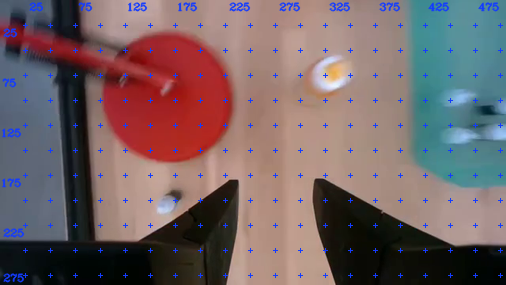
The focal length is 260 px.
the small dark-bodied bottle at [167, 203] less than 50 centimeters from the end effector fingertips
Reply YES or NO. YES
